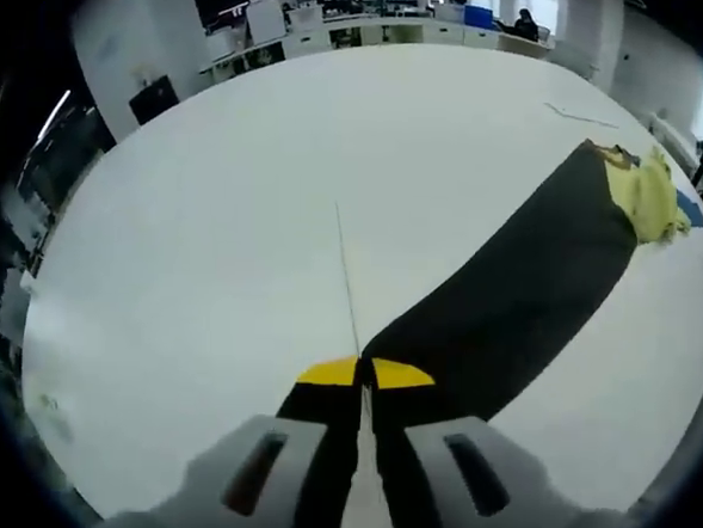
<question>How far is the spot at (398, 246) from where the picture was taken in centimetres?</question>
<answer>20.8 cm</answer>
<question>How far would I have to move to get from the spot at (464, 363) to the spot at (345, 164) in a straight line in centimetres?</question>
<answer>24.6 cm</answer>
<question>Determine whether the spot at (534, 345) or the spot at (387, 75) is closer to the camera.</question>
<answer>the spot at (534, 345)</answer>
<question>Determine whether the spot at (346, 45) is positioned farther from the camera than the spot at (464, 363). (Y/N)</question>
<answer>Y</answer>
<question>Distance from the spot at (387, 75) to the spot at (534, 345) in centimetres?</question>
<answer>52.5 cm</answer>
